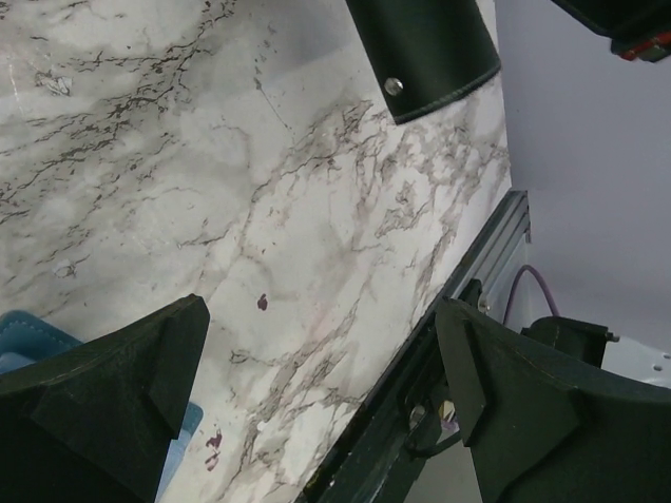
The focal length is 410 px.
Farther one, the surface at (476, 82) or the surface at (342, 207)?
The surface at (342, 207) lies farther out.
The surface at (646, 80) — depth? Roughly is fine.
Around 464 millimeters.
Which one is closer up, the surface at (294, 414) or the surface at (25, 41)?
The nearer one is the surface at (25, 41).
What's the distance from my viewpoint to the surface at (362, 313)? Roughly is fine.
Its depth is about 324 millimeters.
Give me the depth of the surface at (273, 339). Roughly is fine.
I'd say 252 millimeters.
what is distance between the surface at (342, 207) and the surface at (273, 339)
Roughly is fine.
Roughly 103 millimeters in a straight line.
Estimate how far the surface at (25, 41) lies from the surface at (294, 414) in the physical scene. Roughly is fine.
About 237 millimeters apart.
